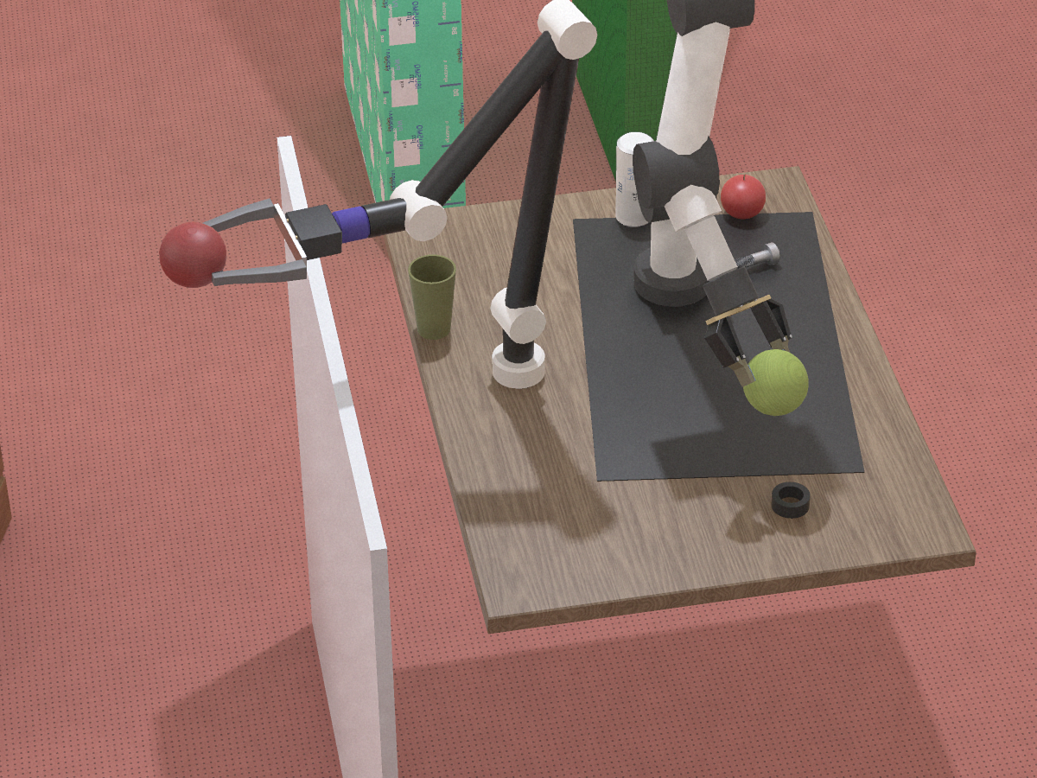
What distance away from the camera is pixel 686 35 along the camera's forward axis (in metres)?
3.641

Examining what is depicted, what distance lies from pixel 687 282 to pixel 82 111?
2155mm

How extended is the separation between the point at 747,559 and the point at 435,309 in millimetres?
593

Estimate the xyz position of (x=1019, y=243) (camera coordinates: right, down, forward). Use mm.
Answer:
(937, -273, 5472)

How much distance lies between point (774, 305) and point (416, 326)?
53.1 centimetres

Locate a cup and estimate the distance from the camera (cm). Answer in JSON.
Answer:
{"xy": [432, 294], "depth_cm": 392.6}

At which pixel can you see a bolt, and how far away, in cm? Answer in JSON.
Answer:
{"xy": [760, 257], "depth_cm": 408.8}

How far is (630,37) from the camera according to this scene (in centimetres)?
533.9

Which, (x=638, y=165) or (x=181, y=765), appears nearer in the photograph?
(x=638, y=165)

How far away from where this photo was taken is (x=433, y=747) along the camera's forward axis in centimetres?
449.3

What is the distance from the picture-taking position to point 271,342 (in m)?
5.259

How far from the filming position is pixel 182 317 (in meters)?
5.317

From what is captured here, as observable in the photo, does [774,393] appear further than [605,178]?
No

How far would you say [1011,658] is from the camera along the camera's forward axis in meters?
4.632

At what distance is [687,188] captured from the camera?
12.040ft

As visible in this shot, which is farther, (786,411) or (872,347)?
(872,347)

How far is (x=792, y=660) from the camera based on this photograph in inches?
182.39

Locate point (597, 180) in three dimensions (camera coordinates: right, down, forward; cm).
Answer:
(15.2, -40.2, 563.7)

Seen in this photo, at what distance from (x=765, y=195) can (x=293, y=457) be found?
3.901 feet
